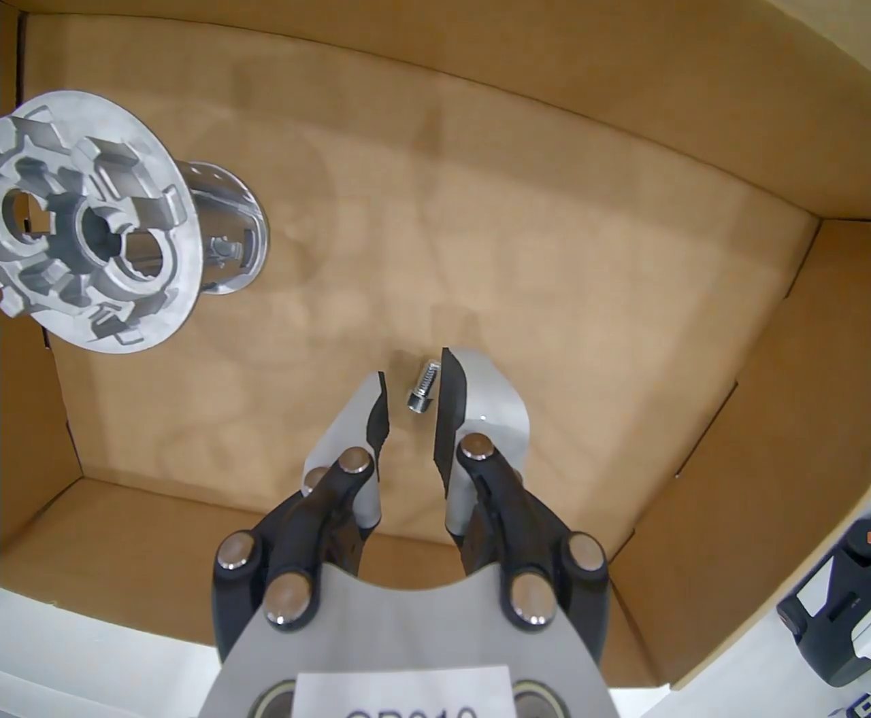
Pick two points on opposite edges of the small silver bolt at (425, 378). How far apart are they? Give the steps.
True size ~ 2.4 cm
Edge pixels: (415, 412), (432, 360)
Size in the image = sqrt((432 - 415)**2 + (412 - 360)**2) = 55 px
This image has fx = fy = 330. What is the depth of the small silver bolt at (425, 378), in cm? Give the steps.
Distance from the camera = focal length * true size / size in the image = 330 * 2.4 / 55 = 14.4 cm
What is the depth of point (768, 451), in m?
0.129
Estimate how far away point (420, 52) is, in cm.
8.7
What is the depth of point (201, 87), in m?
0.101
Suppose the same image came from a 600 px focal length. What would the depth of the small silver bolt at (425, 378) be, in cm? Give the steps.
Distance from the camera = focal length * true size / size in the image = 600 * 2.4 / 55 = 26.2 cm
